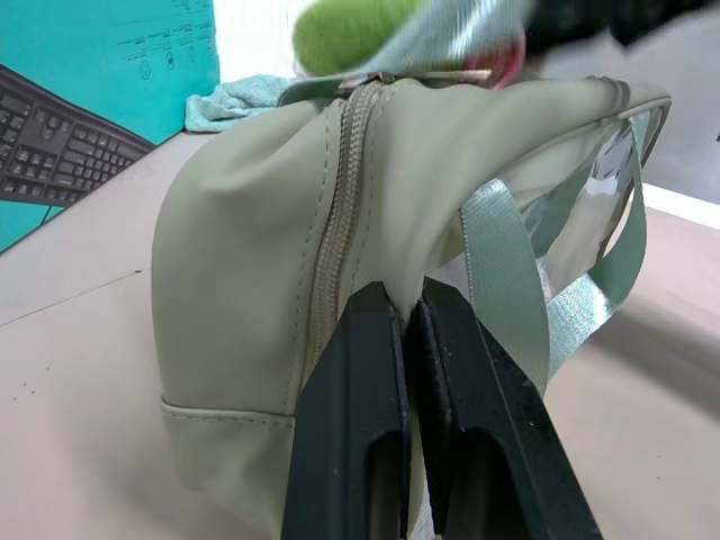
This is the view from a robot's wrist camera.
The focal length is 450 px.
Any zipper in view? Reply YES or NO.
=> YES
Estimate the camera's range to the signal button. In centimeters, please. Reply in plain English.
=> I don't see the signal button anywhere in the frame.
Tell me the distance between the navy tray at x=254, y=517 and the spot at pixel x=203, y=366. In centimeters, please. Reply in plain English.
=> I don't see the navy tray anywhere in the frame.
